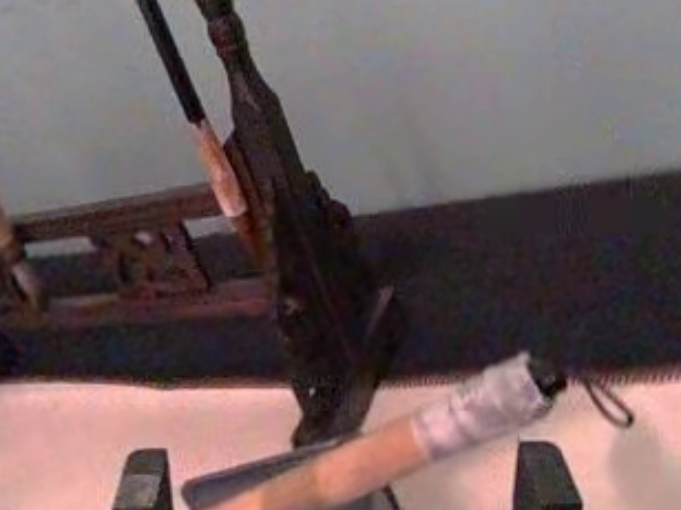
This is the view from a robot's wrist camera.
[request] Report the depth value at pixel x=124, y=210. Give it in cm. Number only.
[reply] 35.4
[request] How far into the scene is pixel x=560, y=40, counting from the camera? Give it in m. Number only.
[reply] 0.424
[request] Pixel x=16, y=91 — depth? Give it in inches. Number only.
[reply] 22.3
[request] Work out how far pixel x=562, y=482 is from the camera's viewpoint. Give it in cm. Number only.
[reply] 15.5
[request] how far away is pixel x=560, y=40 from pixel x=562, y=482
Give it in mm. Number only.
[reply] 313
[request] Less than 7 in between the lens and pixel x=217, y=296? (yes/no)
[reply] No
